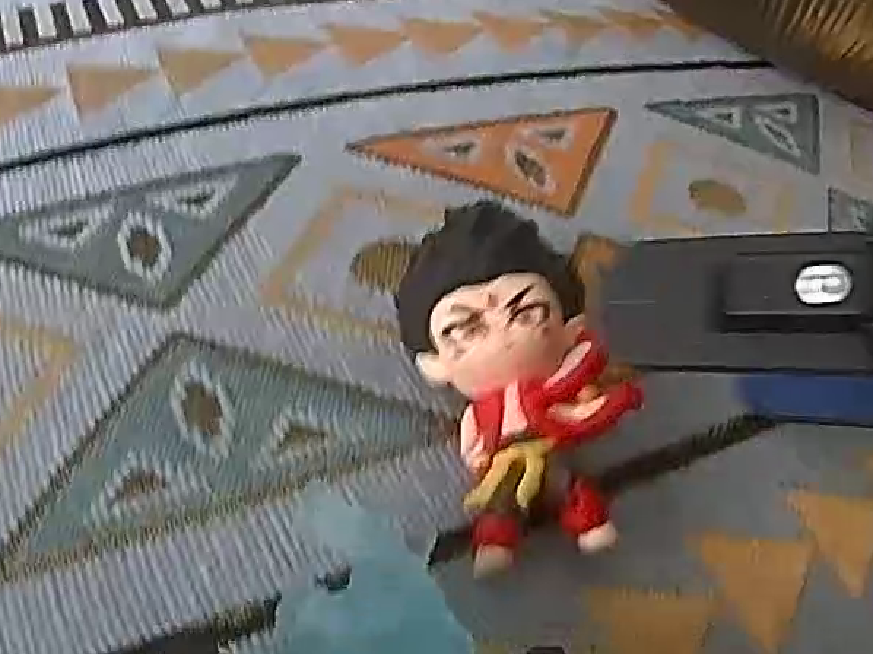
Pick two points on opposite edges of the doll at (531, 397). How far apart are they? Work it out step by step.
True size ≈ 6.3 cm
Edges: (471, 206), (578, 547)
Apparent size = √((578 − 471)² + (547 − 206)²) = 357 px
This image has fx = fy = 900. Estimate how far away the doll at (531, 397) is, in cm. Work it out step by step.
Distance from the camera = focal length × true size ÷ apparent size = 900 × 6.3 ÷ 357 = 15.9 cm
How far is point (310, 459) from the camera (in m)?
0.156
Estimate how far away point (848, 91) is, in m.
0.262
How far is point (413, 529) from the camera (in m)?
0.150
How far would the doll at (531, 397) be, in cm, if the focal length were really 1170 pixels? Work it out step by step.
Distance from the camera = focal length × true size ÷ apparent size = 1170 × 6.3 ÷ 357 = 20.6 cm
